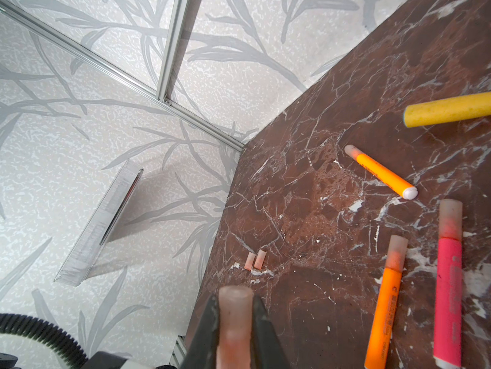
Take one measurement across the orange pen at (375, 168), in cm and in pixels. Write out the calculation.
Real size ~ 12.4 cm
Edge pixels: (344, 147), (415, 196)
Size in the image = sqrt((415 - 344)**2 + (196 - 147)**2) = 86 px
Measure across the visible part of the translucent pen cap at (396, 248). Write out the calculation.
Real size ~ 3.4 cm
Edge pixels: (393, 269), (399, 236)
Size in the image = sqrt((399 - 393)**2 + (269 - 236)**2) = 34 px
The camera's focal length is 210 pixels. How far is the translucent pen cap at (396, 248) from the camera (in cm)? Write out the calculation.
Distance from the camera = focal length * real size / size in the image = 210 * 3.4 / 34 = 21.0 cm
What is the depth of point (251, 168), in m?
0.73
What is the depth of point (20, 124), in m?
0.65
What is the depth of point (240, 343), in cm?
9.1
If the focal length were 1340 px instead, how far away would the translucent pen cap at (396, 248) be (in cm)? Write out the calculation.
Distance from the camera = focal length * real size / size in the image = 1340 * 3.4 / 34 = 134.0 cm
